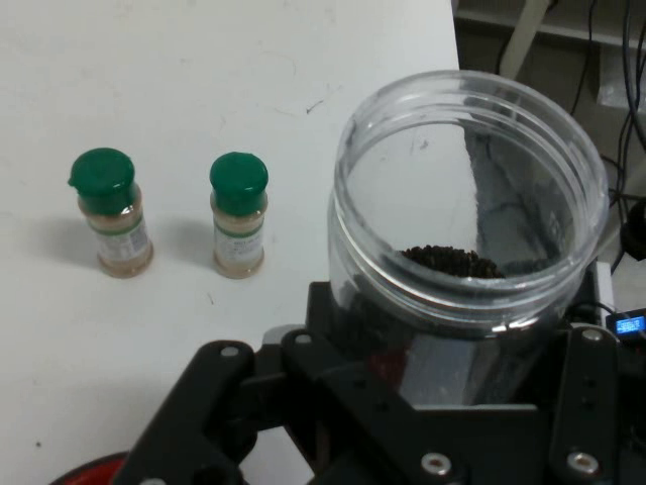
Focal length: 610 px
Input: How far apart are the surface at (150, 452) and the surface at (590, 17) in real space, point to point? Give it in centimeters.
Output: About 125.0 cm apart.
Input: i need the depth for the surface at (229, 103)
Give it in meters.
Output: The camera is 0.545 m from the surface at (229, 103).
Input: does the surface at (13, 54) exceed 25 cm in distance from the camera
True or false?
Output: True.
